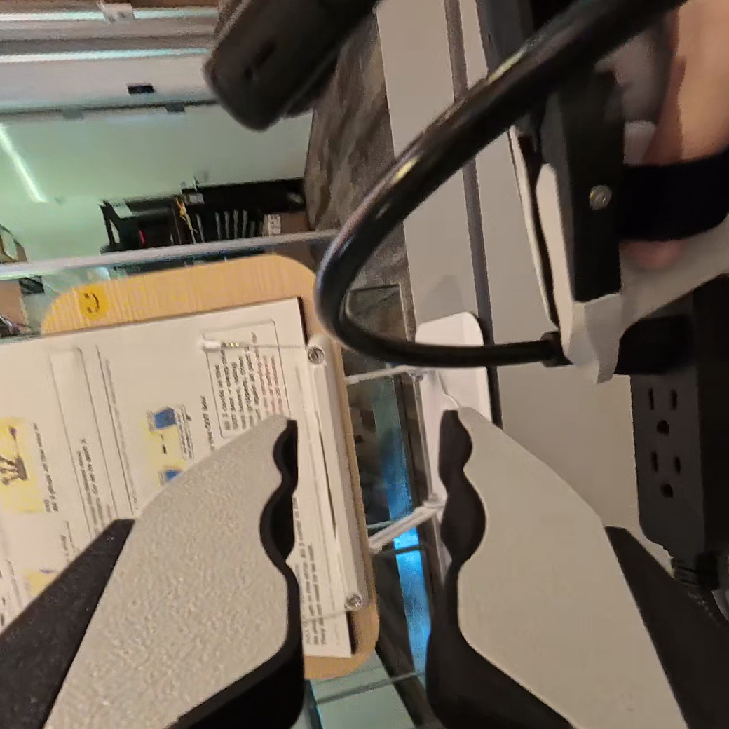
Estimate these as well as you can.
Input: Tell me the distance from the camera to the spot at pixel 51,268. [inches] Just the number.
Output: 145
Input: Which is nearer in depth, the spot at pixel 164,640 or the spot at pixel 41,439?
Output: spot at pixel 164,640
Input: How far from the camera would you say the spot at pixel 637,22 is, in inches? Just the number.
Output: 4
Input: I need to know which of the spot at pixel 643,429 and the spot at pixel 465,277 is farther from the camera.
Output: spot at pixel 465,277
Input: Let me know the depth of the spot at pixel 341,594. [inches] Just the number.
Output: 17
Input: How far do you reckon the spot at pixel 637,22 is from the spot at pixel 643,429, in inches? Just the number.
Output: 8
